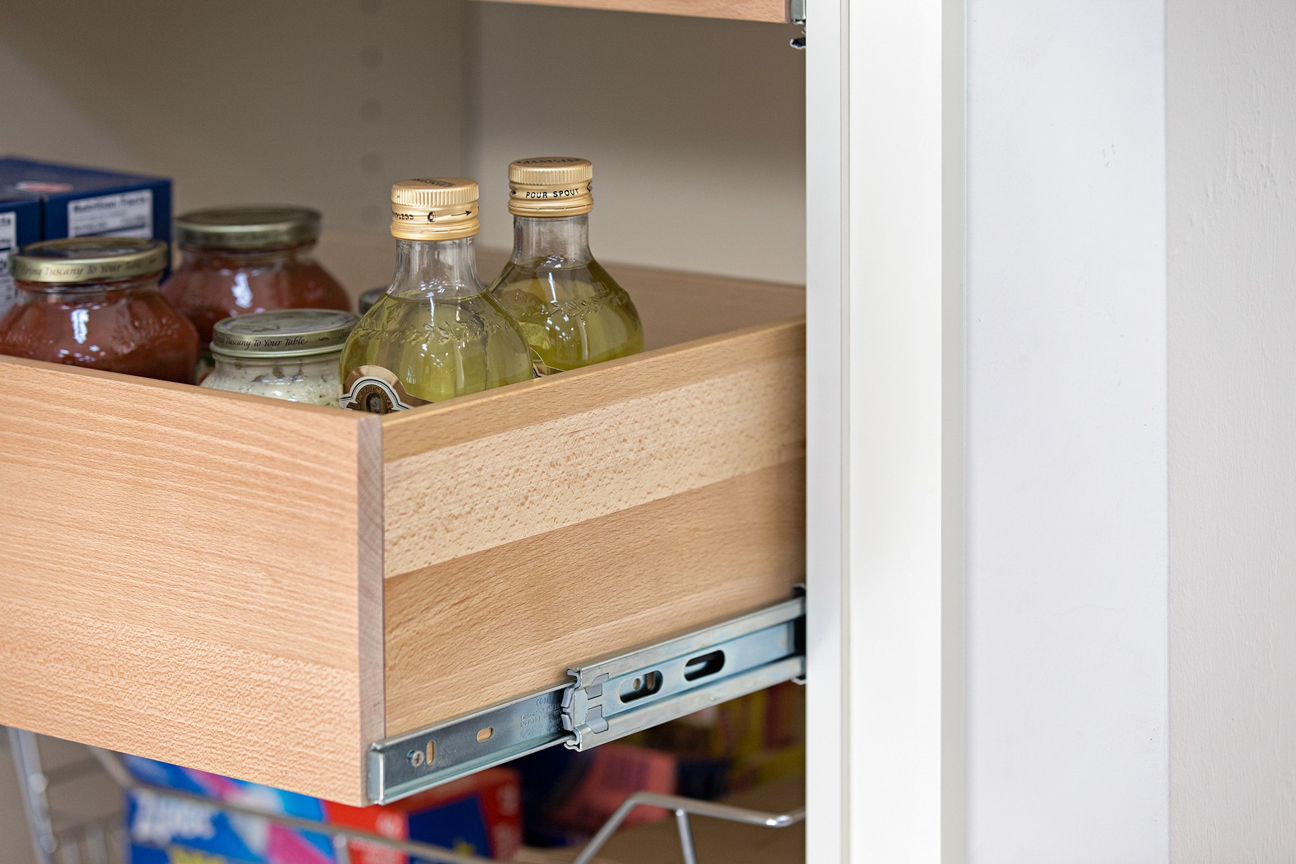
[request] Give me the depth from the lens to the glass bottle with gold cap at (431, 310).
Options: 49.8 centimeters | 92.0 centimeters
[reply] 92.0 centimeters
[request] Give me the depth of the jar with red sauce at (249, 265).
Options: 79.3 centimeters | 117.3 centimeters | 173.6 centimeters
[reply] 117.3 centimeters
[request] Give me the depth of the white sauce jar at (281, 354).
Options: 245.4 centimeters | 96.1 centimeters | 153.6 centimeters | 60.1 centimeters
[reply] 96.1 centimeters
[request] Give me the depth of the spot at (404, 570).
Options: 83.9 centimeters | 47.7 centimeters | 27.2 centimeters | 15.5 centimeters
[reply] 83.9 centimeters
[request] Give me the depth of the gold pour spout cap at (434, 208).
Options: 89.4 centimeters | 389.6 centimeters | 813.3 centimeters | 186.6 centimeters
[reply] 89.4 centimeters
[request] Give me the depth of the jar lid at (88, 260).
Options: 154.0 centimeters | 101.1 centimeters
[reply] 101.1 centimeters
